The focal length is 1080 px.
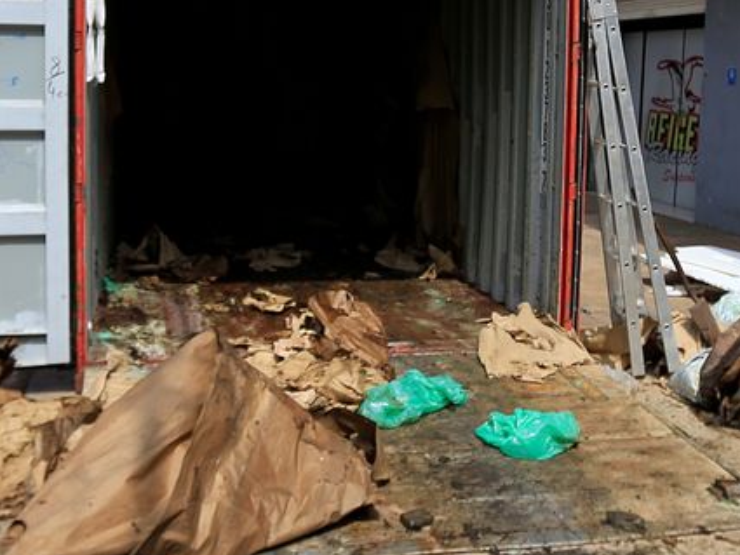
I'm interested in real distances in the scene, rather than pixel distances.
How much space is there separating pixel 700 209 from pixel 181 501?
1105cm

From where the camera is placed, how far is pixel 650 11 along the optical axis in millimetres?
14745

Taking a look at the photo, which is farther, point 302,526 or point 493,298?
point 493,298

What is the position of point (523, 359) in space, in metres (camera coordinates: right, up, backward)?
(0.89, -0.47, -6.24)

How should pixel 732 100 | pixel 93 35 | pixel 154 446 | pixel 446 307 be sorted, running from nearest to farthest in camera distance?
pixel 154 446 → pixel 93 35 → pixel 446 307 → pixel 732 100

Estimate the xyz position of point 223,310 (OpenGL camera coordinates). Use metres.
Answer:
(-0.98, -0.22, -7.45)

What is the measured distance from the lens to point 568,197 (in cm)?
635

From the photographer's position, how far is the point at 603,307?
8.77 metres

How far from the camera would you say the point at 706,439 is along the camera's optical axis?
5.43 metres

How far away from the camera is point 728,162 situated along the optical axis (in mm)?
12870

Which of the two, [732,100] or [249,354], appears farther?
[732,100]

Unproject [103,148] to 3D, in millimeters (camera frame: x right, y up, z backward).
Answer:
(-1838, 895, -7624)

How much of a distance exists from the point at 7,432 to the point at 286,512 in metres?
1.25

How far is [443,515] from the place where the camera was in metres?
4.32

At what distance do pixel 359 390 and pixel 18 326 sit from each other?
1.79m

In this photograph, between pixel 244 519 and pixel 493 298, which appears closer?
pixel 244 519

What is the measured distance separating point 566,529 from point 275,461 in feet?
3.77

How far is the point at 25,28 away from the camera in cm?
547

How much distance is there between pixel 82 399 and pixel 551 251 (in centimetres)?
298

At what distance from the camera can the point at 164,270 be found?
8610mm

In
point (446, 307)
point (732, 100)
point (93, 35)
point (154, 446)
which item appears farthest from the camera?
point (732, 100)

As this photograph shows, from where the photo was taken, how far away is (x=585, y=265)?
1094 cm

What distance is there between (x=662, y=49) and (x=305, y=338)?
10.2 m
